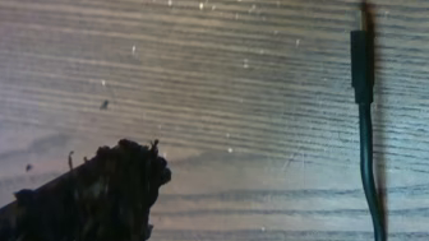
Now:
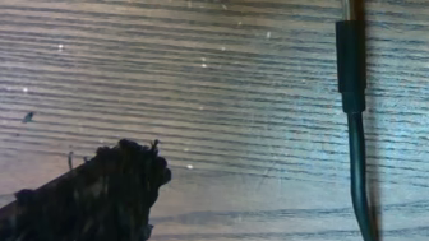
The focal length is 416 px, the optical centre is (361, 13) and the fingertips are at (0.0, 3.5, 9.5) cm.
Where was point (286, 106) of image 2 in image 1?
[310, 101]
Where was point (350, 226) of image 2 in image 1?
[361, 205]
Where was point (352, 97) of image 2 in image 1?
[361, 93]
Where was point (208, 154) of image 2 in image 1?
[245, 140]
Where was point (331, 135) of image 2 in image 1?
[346, 126]
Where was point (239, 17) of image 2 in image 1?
[275, 27]
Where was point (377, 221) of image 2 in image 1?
[383, 202]
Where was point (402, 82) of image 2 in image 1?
[404, 82]
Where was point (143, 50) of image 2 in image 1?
[198, 52]
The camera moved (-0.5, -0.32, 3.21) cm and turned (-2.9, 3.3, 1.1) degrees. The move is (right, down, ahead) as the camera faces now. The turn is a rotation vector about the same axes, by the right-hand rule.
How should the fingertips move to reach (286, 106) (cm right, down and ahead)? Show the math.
Same point in image 1: (310, 101)
Lens distortion: small
Corrected for the turn = (310, 101) rotated by (2.9, -3.3, -1.1) degrees = (288, 81)
Shift in y = 81 − 106 = -25 px
Pixels from centre = 81 − 13 = 68 px
Depth = (focal length × move down − pixels from centre × move ahead) / shift = (416 × (-0.32) − 68 × 3.21) / (-25) = (-133.12 − 218.28) / (-25) = -351.4 / (-25) = 14.1 cm
Right of the camera = (x − centre x) × depth / focal length = (286 − 361) × 14.1 / 416 = -2.5 cm
Down from the camera = (y − centre y) × depth / focal length = (106 − 13) × 14.1 / 416 = 3.2 cm
From the fingertips = (right, down, depth) − fingertips = (-2.5, 3.2, 14.1) − (0.0, 3.5, 9.5) = (-2.5, -0.3, 4.6) cm
Between the fingers? no
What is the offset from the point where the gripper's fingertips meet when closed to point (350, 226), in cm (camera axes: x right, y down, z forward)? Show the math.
Same point in image 1: (361, 205)
Lens distortion: small
Corrected for the turn = (361, 205) rotated by (2.9, -3.3, -1.1) degrees = (341, 180)
Shift in y = 180 − 226 = -46 px
Pixels from centre = 180 − 13 = 167 px
Depth = (focal length × move down − pixels from centre × move ahead) / shift = (416 × (-0.32) − 167 × 3.21) / (-46) = (-133.12 − 536.07) / (-46) = -669.19 / (-46) = 14.5 cm
Right of the camera = (x − centre x) × depth / focal length = (350 − 361) × 14.5 / 416 = -0.4 cm
Down from the camera = (y − centre y) × depth / focal length = (226 − 13) × 14.5 / 416 = 7.4 cm
From the fingertips = (right, down, depth) − fingertips = (-0.4, 7.4, 14.5) − (0.0, 3.5, 9.5) = (-0.4, 3.9, 5.0) cm
Between the fingers? no
